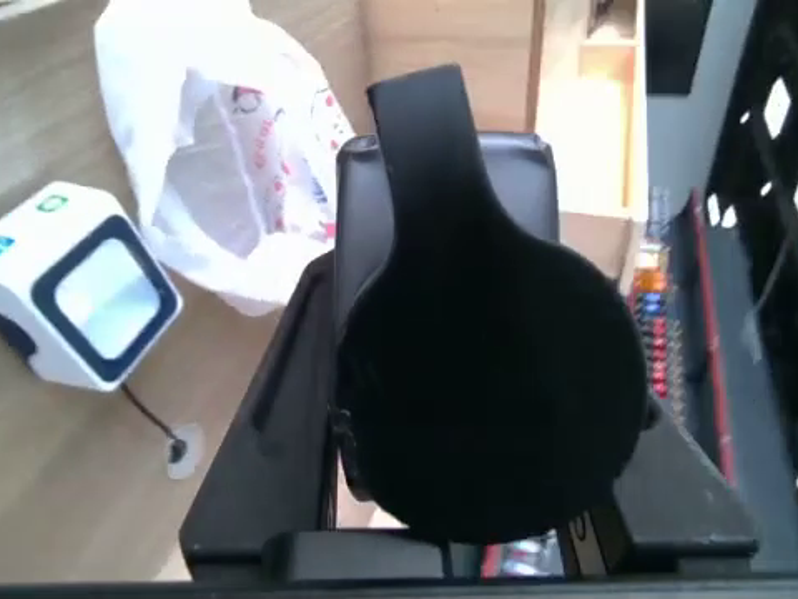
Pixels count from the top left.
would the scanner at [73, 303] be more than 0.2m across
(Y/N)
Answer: N
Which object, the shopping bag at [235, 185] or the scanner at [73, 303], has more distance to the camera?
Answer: The shopping bag
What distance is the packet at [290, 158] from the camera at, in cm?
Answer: 53cm
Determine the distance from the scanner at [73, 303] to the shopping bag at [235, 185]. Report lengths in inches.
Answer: 11in
